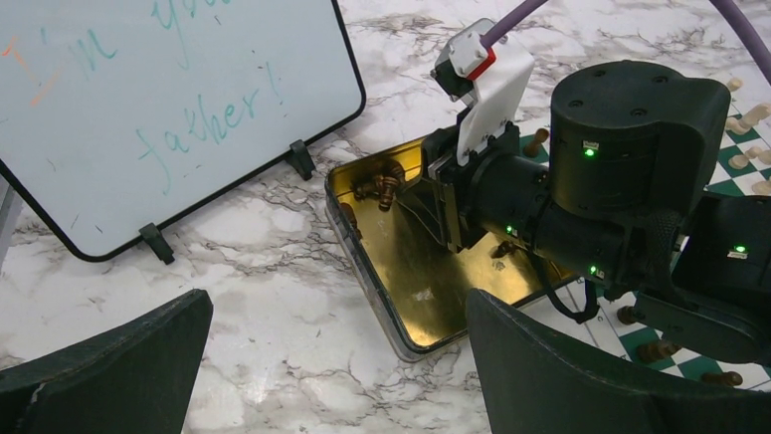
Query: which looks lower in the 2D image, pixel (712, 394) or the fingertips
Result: pixel (712, 394)
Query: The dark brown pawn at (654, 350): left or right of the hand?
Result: right
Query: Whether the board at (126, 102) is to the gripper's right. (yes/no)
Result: no
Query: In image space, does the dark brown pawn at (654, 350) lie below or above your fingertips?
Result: below
